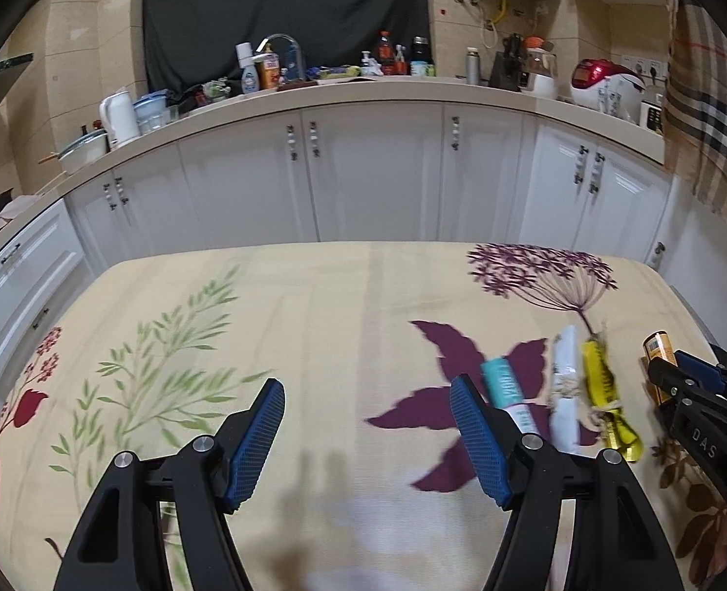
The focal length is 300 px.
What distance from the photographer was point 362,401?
0.165 meters

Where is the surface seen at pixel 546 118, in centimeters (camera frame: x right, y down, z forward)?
(61.0, -60.2, 73.6)

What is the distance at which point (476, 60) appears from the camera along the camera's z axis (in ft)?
3.282

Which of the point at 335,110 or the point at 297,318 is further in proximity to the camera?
the point at 335,110

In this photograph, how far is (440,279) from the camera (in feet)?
0.811

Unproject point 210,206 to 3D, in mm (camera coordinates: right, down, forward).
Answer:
(-549, -325, 943)

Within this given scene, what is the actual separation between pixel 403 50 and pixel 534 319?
1.524 meters

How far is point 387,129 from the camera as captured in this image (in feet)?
2.755

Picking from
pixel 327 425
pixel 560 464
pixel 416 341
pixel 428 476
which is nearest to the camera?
pixel 560 464

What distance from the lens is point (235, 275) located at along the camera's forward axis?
0.279 m

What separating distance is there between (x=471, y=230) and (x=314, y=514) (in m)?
1.141

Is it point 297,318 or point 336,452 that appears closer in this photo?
point 336,452

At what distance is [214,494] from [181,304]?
24.2 centimetres

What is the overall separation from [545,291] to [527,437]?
195 mm

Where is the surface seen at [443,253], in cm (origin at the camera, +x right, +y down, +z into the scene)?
(7.7, -4.0, 27.8)

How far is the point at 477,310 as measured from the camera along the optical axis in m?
0.217

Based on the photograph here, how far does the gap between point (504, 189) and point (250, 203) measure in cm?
91.6

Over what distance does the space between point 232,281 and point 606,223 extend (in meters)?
0.863

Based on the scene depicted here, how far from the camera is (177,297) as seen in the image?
0.259 metres

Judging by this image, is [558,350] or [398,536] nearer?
[398,536]

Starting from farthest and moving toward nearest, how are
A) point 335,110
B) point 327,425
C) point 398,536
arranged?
1. point 335,110
2. point 327,425
3. point 398,536

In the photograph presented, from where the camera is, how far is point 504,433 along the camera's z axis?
0.076m

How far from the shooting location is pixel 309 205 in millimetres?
989
